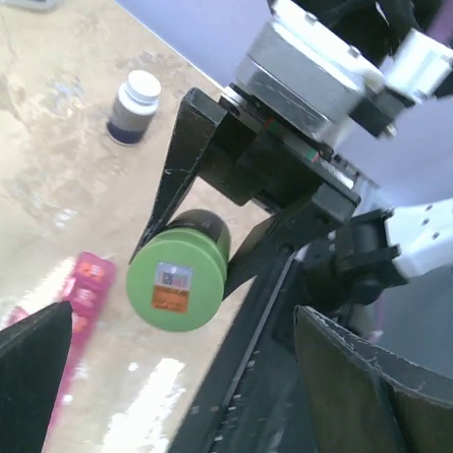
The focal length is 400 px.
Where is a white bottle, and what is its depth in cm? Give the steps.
Position in the image: (138, 94)
Edges: (122, 142), (147, 72)
Size in pixels = sqrt((147 - 122)^2 + (142 - 72)^2) = 74 px
True size: about 9.2 cm
Depth = focal length * true size / size in pixels = 400 * 9.2 / 74 = 49.7 cm
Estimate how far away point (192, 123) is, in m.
0.192
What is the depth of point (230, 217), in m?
0.546
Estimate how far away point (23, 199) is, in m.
0.426
